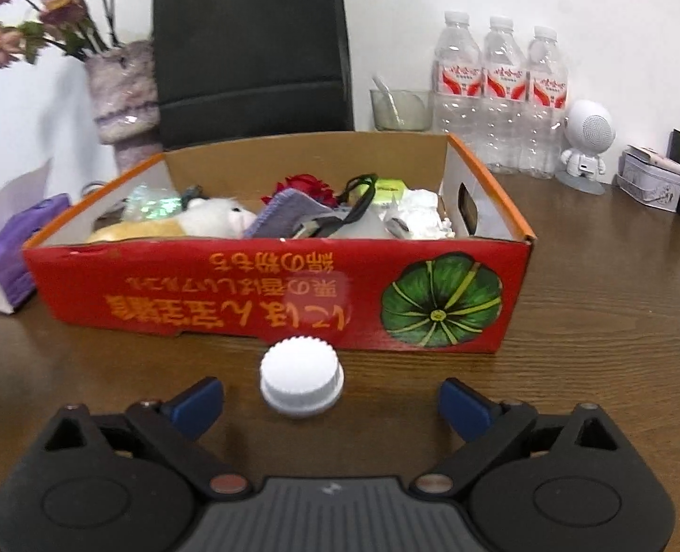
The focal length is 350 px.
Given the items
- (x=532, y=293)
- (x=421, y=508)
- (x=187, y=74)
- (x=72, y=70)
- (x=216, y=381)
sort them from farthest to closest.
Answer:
(x=72, y=70) > (x=187, y=74) > (x=532, y=293) > (x=216, y=381) > (x=421, y=508)

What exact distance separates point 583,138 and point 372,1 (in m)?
0.353

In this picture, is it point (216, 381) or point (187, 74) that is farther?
point (187, 74)

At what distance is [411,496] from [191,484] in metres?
0.041

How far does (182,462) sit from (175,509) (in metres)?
0.016

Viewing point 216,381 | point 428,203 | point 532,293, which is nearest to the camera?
point 216,381

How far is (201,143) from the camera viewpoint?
16.61 inches

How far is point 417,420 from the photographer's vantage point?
6.02 inches

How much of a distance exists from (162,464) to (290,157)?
0.345 meters

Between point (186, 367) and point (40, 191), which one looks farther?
point (40, 191)

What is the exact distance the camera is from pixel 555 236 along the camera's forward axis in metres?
0.297

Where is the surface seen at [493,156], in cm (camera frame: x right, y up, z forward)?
(22.1, 17.4, 45.0)

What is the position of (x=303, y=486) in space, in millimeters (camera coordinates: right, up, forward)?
(-6, -36, 53)

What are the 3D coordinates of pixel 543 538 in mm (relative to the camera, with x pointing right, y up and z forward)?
(31, -39, 35)

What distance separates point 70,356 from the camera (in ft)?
0.636

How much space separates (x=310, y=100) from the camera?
1.239 ft

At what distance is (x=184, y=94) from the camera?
0.388 meters

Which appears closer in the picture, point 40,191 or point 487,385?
point 487,385

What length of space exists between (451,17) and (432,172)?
9.50 inches

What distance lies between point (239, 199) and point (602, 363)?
0.388 meters

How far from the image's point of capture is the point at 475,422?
0.101 meters

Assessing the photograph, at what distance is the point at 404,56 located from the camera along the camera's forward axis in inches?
16.94

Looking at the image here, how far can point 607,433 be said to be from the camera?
0.205 ft
